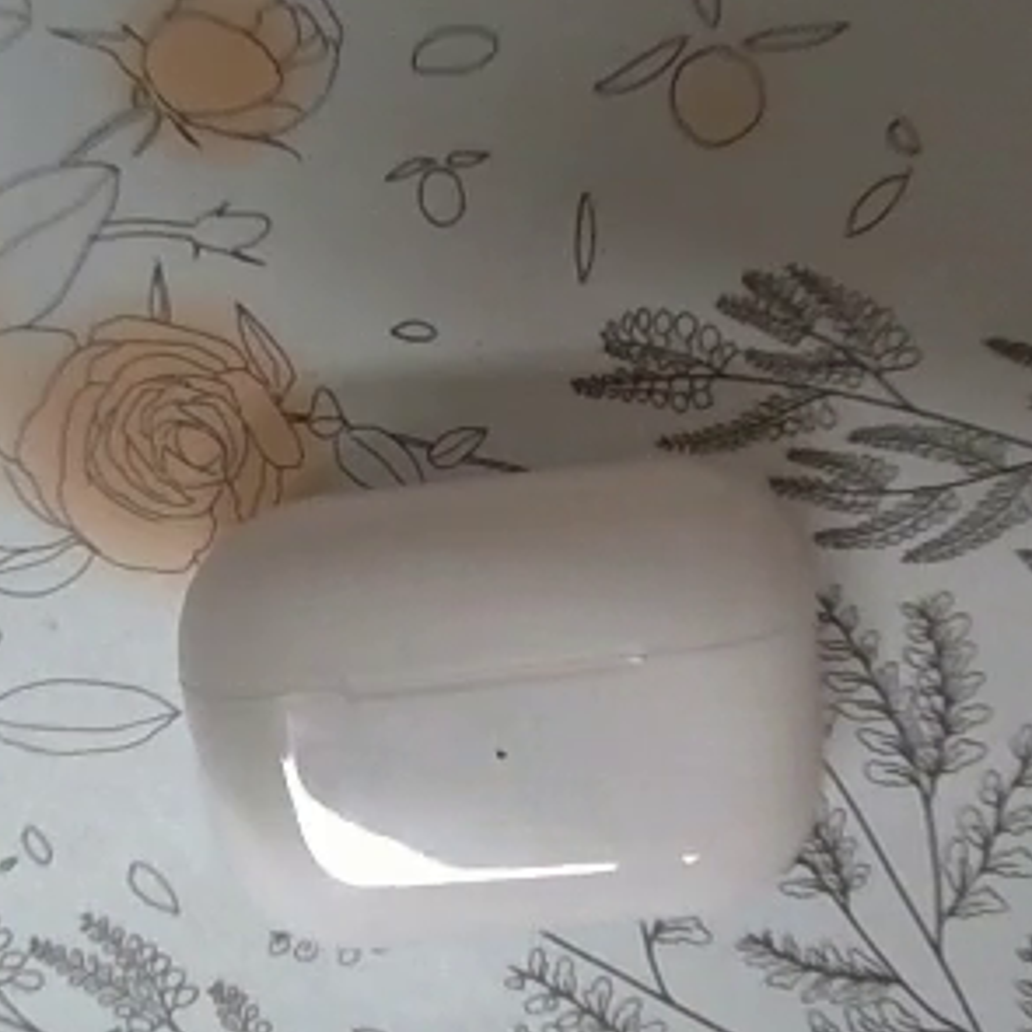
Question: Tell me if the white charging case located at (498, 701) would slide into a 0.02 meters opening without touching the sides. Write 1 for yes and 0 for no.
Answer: 0

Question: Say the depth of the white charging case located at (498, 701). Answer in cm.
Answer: about 12.4 centimeters

